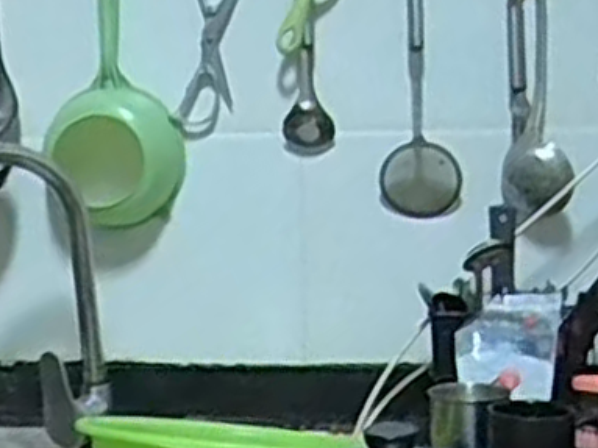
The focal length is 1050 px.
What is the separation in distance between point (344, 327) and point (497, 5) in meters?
0.424

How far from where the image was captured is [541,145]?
1194 mm

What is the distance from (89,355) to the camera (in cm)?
119.0

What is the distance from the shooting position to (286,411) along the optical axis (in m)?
1.316

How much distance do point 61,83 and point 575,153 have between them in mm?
620

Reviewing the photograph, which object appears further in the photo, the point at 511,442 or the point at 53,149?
the point at 53,149

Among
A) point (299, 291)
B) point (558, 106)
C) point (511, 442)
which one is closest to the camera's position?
point (511, 442)

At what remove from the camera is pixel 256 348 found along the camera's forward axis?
133.5 cm

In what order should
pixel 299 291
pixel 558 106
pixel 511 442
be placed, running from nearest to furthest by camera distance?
pixel 511 442 < pixel 558 106 < pixel 299 291

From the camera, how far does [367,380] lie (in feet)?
4.115

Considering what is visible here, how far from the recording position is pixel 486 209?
46.60 inches

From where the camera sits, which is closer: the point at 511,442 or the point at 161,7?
the point at 511,442

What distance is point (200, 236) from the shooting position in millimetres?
1321

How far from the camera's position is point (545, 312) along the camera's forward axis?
3.619 feet

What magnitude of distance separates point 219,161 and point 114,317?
238mm

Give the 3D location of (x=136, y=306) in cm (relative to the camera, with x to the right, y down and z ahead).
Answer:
(-20.3, 10.3, 132.5)

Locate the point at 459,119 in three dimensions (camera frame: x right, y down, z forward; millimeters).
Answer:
(189, -123, 1229)

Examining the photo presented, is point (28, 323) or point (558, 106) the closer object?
point (558, 106)

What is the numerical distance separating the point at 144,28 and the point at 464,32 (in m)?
0.384

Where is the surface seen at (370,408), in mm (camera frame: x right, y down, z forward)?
(84, 215, 1221)

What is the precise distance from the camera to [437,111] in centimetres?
123.4

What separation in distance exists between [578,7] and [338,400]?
1.777 feet

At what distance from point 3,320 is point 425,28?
63.9cm
